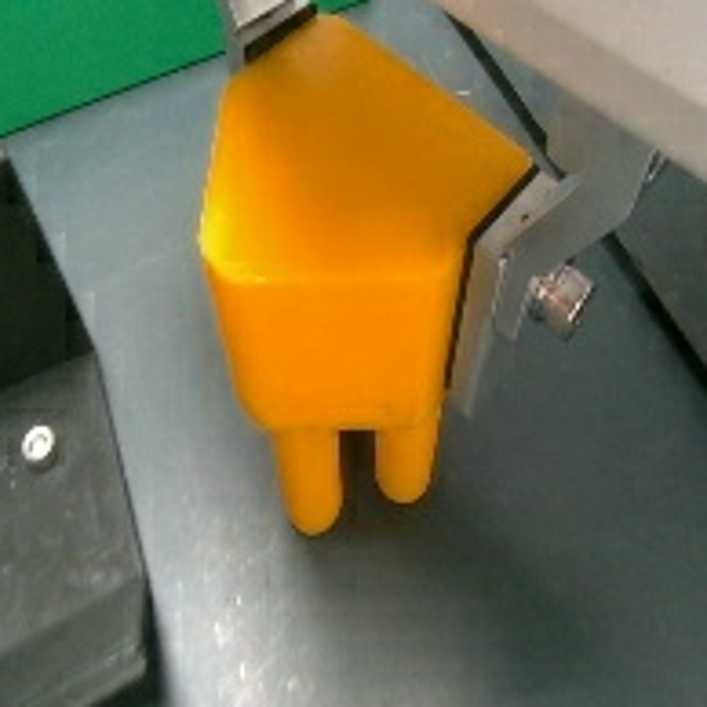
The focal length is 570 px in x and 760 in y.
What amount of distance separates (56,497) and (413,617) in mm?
119

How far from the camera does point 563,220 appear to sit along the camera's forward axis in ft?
0.360

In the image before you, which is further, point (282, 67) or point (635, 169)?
point (282, 67)

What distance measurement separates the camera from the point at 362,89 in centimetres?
14.2

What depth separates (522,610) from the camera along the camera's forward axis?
179mm

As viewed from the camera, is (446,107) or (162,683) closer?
(446,107)

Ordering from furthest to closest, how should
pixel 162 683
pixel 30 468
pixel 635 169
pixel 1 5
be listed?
1. pixel 1 5
2. pixel 30 468
3. pixel 162 683
4. pixel 635 169

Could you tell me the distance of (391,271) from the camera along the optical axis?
115mm

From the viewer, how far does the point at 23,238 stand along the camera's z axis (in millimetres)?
170

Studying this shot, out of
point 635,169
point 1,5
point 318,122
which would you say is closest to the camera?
point 635,169

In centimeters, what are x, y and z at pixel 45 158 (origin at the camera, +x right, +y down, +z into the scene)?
(-14.1, -6.7, 25.9)

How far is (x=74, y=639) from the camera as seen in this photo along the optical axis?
15.2 centimetres

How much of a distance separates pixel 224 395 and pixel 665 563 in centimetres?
15.8

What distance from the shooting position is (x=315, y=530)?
0.182 m

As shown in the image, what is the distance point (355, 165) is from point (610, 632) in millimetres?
135

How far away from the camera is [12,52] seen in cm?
24.6

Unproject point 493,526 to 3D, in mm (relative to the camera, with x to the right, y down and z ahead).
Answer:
(47, 44, 190)

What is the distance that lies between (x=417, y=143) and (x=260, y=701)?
12.5 centimetres

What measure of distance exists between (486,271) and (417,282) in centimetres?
1.5

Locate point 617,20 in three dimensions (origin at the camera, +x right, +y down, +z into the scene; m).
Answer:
(0.029, -0.027, 0.062)

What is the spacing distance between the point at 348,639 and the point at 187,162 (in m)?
0.175

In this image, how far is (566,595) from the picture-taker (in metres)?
0.181

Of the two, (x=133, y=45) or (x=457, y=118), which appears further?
(x=133, y=45)
